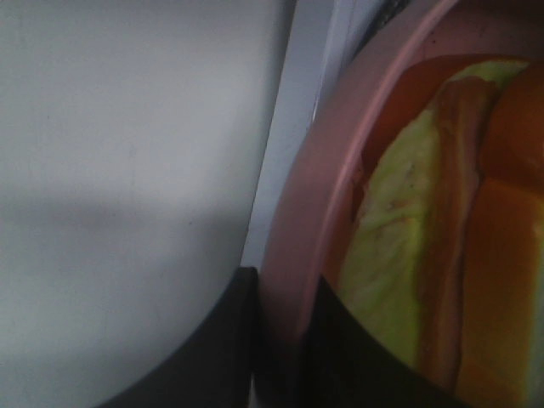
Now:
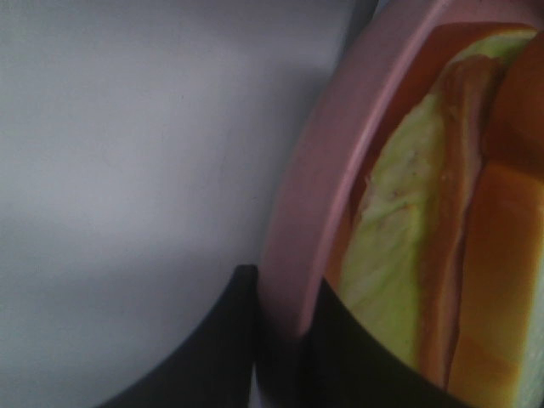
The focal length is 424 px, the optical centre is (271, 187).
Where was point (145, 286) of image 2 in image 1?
[56, 377]
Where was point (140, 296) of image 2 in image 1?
[52, 390]
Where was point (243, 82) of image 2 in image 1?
[140, 99]
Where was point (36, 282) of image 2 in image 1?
out of view
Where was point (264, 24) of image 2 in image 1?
[154, 16]
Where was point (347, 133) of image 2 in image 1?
moved
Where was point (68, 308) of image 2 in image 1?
out of view
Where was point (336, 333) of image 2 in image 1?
on the gripper
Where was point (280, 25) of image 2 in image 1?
[178, 13]
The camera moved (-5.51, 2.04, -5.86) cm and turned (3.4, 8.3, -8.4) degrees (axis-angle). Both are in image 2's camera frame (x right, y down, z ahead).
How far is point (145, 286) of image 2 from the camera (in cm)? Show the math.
Same point in image 1: (56, 377)
Lens distortion: small
With the camera's turn undone = (56, 377) rotated by (-3.4, -8.3, 8.4) degrees = (-68, 386)
Shift in x = -68 − 145 = -213 px
Pixels from centre = -68 − 271 = -339 px
Depth = (focal length × move right − pixels from centre × move ahead) ÷ shift = (424 × (-5.51) − (-339) × (-5.86)) ÷ (-213) = (-2336.24 − 1986.54) ÷ (-213) = -4322.78 ÷ (-213) = 20.3 cm
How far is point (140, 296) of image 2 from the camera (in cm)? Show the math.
Same point in image 1: (52, 390)
Lens distortion: small
With the camera's turn undone = (52, 390) rotated by (-3.4, -8.3, 8.4) degrees = (-76, 400)
Shift in x = -76 − 140 = -216 px
Pixels from centre = -76 − 271 = -347 px
Depth = (focal length × move right − pixels from centre × move ahead) ÷ shift = (424 × (-5.51) − (-347) × (-5.86)) ÷ (-216) = (-2336.24 − 2033.42) ÷ (-216) = -4369.66 ÷ (-216) = 20.2 cm
